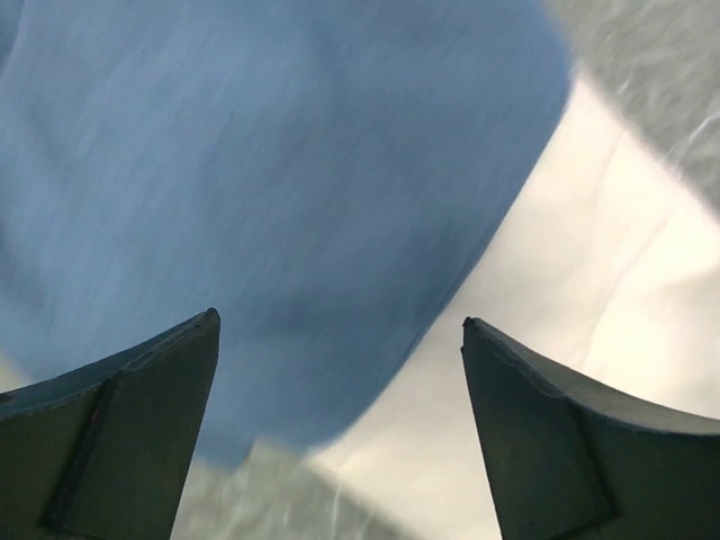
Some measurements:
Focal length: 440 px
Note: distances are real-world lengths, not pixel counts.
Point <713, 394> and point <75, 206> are 38.6 centimetres apart.
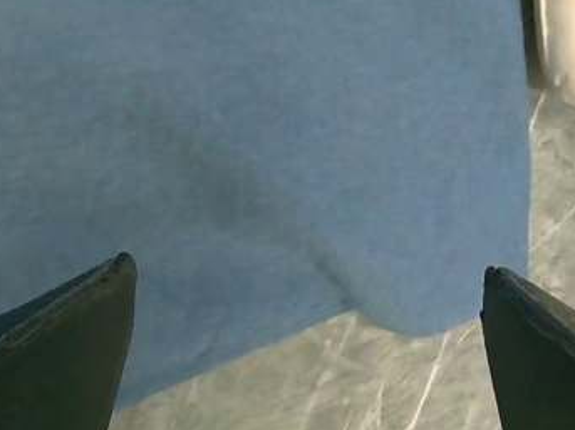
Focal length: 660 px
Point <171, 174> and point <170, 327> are 6.5 centimetres apart.
